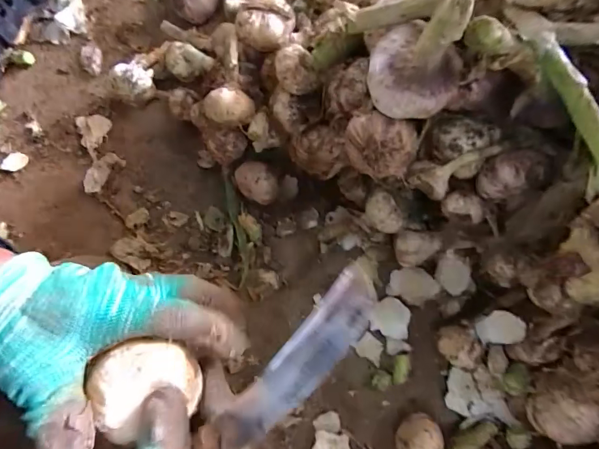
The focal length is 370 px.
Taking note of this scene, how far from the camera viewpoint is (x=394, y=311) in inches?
15.38

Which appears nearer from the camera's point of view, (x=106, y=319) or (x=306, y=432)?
(x=106, y=319)

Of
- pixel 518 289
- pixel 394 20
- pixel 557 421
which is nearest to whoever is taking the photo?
pixel 394 20

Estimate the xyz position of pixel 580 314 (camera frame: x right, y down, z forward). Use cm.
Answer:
(21.2, 6.8, 28.3)

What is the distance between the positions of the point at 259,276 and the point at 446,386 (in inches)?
8.61

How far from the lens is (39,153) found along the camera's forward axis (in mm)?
478

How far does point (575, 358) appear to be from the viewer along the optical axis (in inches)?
11.51

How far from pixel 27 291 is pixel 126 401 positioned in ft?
0.249

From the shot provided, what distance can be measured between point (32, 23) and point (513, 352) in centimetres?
72.0

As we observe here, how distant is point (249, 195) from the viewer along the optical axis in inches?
16.66

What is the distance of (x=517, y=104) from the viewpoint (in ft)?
0.859

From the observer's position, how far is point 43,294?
0.192 metres

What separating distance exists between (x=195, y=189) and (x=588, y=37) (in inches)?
15.24

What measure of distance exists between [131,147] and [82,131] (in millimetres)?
66

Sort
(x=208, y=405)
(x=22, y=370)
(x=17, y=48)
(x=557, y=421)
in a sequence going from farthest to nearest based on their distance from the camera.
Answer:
(x=17, y=48) > (x=557, y=421) > (x=208, y=405) > (x=22, y=370)

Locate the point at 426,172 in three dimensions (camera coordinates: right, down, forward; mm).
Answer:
(106, -43, 311)

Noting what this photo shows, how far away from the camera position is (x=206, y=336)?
210 millimetres

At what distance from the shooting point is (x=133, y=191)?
0.460 meters

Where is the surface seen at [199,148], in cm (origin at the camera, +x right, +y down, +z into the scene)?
(-12.7, -9.6, 47.4)

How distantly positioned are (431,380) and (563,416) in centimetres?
10.9

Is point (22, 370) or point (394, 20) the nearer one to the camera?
point (22, 370)

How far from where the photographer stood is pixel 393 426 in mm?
364
